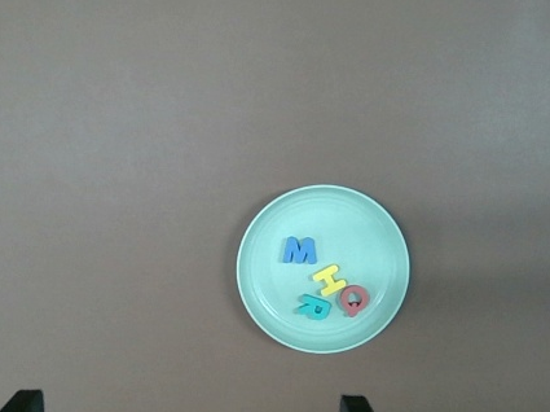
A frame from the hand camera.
The z-distance from the camera to pixel (444, 394) is 63.0 centimetres.
From where the picture was taken, pixel (69, 62) is about 59.0 centimetres away.
From the look of it, pixel (535, 319) is 62.8 centimetres from the camera.
Taking depth into account, pixel (8, 268) and pixel (69, 62) are 26.8 centimetres apart.
